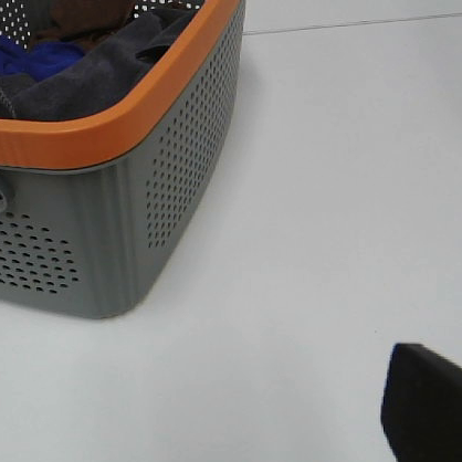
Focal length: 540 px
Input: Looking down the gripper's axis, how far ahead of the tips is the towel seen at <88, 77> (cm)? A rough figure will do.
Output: 43 centimetres.
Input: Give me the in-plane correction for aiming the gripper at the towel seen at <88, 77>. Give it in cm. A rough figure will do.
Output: 7 centimetres to the left, then 3 centimetres up.
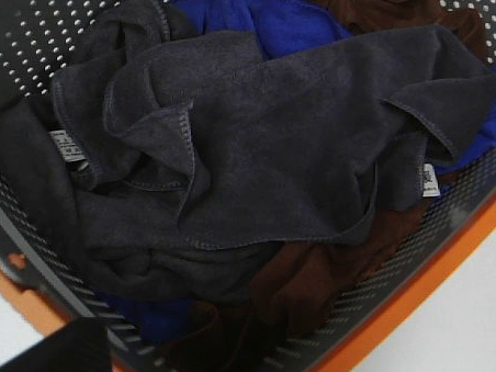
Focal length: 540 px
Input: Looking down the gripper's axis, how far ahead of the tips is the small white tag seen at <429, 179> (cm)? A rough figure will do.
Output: 28 centimetres.
